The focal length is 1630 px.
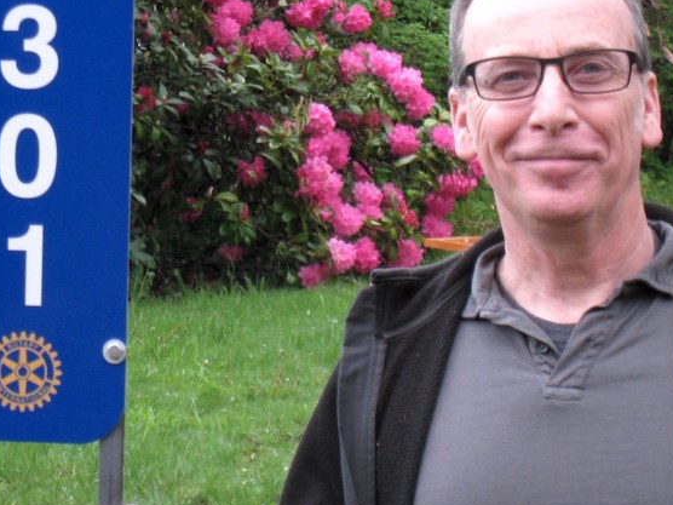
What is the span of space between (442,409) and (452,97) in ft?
1.51

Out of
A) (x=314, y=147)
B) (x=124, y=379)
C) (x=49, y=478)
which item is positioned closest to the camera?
(x=124, y=379)

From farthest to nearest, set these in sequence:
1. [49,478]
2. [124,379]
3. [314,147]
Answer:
[314,147], [49,478], [124,379]

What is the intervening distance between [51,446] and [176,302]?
2998 millimetres

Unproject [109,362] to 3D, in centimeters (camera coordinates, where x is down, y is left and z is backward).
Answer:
(14, 28, -201)

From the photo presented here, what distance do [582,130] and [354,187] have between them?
821cm

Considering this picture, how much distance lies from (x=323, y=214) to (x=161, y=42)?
141 centimetres

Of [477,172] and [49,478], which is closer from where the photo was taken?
[49,478]

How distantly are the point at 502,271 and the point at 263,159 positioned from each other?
25.6ft

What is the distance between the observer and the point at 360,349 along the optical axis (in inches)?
85.5

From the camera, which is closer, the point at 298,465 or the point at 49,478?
the point at 298,465

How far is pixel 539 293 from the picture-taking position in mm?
2163

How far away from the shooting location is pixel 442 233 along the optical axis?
10.7 metres

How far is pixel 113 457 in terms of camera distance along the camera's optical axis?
78.6 inches

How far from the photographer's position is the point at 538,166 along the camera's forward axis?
212 centimetres

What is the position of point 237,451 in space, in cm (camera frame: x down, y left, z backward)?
(76, 38, -623)

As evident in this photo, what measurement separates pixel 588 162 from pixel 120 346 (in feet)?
2.10

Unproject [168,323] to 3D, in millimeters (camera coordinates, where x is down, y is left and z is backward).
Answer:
(359, 843, -8185)

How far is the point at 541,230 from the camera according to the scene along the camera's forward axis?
2138 mm

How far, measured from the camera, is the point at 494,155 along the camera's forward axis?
85.9 inches

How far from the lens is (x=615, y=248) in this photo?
2147 millimetres

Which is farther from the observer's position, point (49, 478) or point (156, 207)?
point (156, 207)

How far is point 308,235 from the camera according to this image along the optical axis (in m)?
9.84
